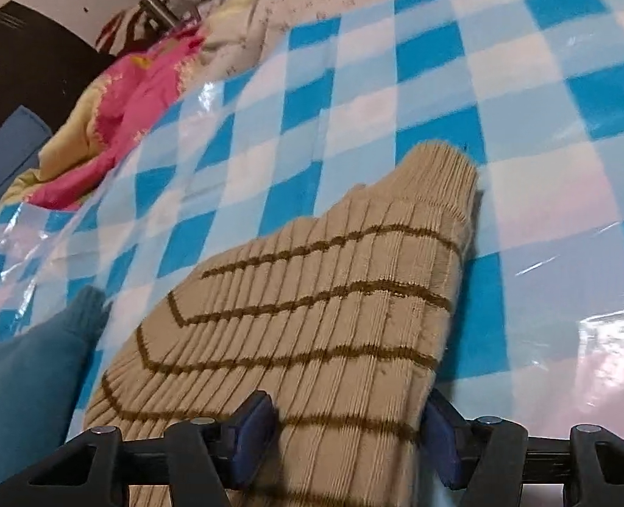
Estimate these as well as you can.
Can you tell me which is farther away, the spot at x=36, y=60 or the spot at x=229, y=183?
spot at x=36, y=60
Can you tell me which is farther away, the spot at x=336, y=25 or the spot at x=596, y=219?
spot at x=336, y=25
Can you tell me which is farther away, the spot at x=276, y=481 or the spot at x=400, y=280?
spot at x=400, y=280
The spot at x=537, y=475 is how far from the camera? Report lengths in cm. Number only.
7.8
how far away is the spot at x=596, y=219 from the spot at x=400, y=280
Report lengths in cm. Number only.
9.3
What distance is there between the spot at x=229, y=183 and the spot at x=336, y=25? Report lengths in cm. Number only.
18.7
